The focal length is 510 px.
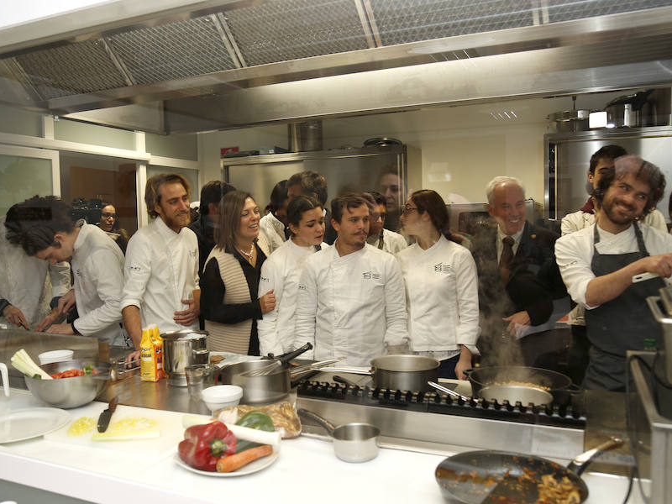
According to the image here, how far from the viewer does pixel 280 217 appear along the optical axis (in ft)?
7.83

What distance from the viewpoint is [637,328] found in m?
1.48

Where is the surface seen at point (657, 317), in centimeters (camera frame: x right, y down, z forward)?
(56, 11, 89)

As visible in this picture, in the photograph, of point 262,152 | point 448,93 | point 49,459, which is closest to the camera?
point 49,459

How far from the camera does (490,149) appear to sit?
1.93 m

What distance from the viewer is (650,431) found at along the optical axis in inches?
31.3

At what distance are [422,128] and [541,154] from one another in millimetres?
460

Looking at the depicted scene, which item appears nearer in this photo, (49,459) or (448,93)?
(49,459)

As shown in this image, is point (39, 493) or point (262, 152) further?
point (262, 152)

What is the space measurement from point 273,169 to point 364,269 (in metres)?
0.68

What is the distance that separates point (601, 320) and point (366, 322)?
2.80 feet

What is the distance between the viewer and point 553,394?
4.39 feet

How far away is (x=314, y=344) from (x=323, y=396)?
730mm

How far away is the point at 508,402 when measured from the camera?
4.17 ft

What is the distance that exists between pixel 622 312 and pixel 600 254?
0.64 ft

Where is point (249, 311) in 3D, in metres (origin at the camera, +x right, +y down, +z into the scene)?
(-0.40, 0.27, 2.36)

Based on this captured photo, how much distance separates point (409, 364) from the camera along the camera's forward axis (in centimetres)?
156

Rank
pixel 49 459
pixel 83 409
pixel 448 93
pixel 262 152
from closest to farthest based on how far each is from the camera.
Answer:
pixel 49 459 → pixel 83 409 → pixel 448 93 → pixel 262 152

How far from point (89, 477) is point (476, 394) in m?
0.96

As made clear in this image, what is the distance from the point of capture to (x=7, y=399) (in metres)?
1.72

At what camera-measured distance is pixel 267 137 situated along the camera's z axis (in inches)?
92.6

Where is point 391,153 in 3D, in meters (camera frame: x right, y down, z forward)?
(0.23, -0.41, 2.12)

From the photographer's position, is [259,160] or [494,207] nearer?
[494,207]
